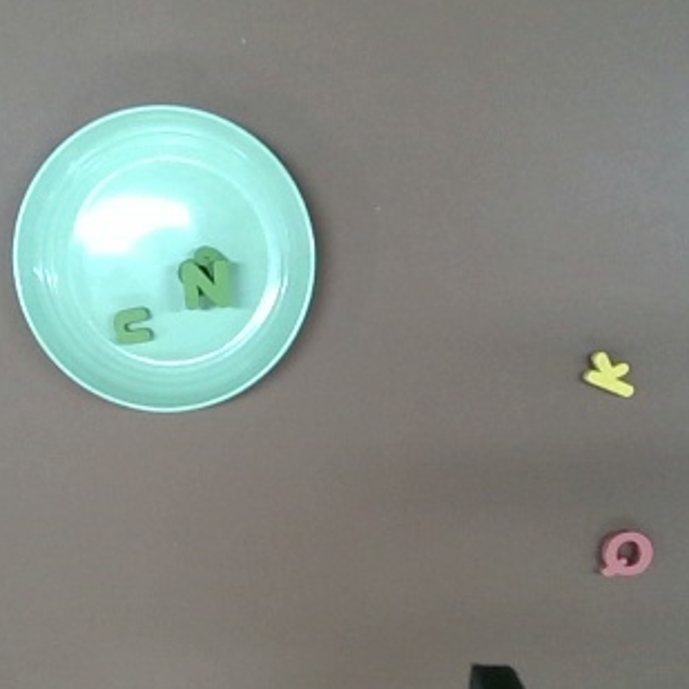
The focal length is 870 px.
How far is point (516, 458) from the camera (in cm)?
60.3
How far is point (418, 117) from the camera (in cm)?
56.9
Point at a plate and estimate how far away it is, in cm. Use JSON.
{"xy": [108, 177], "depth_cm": 57.6}
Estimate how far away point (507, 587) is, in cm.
61.9
